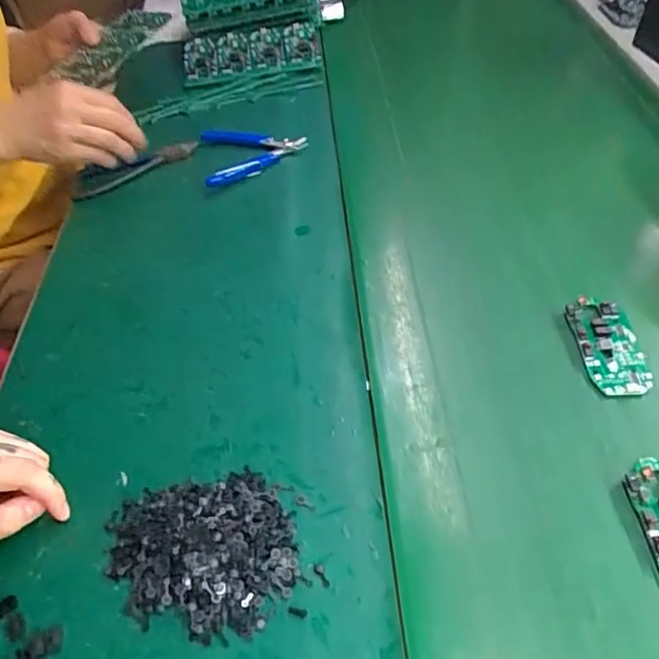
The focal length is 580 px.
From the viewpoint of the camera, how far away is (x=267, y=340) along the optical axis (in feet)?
1.594

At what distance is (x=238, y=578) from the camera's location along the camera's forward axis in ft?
1.139

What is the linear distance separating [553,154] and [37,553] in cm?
127.2

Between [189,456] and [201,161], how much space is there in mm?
386

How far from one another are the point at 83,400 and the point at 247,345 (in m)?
0.137

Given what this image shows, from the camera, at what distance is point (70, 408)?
456 millimetres

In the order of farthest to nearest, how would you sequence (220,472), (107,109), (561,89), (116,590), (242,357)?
(561,89)
(107,109)
(242,357)
(220,472)
(116,590)

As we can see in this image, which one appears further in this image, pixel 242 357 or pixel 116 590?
pixel 242 357

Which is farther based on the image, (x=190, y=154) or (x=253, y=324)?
(x=190, y=154)

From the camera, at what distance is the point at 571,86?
1.089 meters

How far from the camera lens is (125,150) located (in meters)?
0.605

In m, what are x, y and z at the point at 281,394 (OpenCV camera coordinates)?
(-0.037, 0.050, 0.448)

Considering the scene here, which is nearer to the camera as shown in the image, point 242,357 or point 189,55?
point 242,357

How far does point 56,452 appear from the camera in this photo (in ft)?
1.400

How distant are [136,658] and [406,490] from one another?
7.59 inches

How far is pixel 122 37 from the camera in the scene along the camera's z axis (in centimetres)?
75.1

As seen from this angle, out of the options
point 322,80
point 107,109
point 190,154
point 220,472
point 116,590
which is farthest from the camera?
point 322,80

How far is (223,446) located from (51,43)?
66.8cm

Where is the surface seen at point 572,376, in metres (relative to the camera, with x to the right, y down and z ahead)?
(0.185, 0.036, 0.441)

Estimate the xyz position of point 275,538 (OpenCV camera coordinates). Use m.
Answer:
(-0.034, 0.131, 0.364)

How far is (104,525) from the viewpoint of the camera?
1.263 ft

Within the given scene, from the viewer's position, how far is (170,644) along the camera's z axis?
1.100 ft

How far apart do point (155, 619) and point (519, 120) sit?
1187mm
